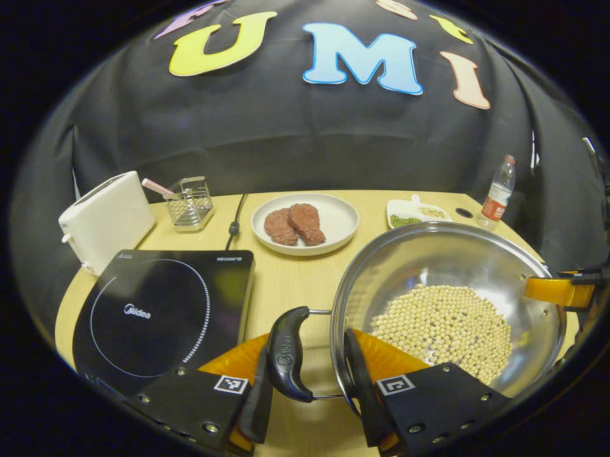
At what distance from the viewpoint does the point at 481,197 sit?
0.611 meters

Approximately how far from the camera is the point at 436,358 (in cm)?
12.6

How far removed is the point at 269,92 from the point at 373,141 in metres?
0.344

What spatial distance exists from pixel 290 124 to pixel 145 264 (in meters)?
0.515

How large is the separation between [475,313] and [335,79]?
0.659 metres

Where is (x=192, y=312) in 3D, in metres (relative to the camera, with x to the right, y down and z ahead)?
(-0.127, 0.104, 0.183)

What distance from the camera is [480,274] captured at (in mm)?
189

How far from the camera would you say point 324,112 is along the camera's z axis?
48.3 centimetres

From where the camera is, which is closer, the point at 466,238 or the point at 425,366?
the point at 425,366

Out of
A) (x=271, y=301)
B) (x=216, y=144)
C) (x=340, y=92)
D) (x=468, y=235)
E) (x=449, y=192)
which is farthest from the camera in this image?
(x=449, y=192)

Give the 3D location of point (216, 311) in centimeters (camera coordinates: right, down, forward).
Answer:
(-9.8, 10.1, 18.9)

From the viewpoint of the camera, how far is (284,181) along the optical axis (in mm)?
604

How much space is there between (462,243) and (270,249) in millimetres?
311

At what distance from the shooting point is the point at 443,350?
0.130m

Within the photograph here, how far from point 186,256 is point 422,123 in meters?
0.724

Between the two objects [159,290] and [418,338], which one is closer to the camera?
[418,338]

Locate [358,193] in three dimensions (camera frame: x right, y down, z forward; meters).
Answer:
(0.154, -0.118, 0.570)

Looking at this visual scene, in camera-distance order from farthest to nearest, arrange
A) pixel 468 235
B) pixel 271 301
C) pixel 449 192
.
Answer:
pixel 449 192
pixel 271 301
pixel 468 235

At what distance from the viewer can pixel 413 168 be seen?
573 millimetres

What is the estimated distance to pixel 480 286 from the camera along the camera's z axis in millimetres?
185

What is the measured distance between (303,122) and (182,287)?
530 millimetres

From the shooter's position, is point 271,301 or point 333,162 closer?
point 271,301

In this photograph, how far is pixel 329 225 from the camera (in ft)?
1.387
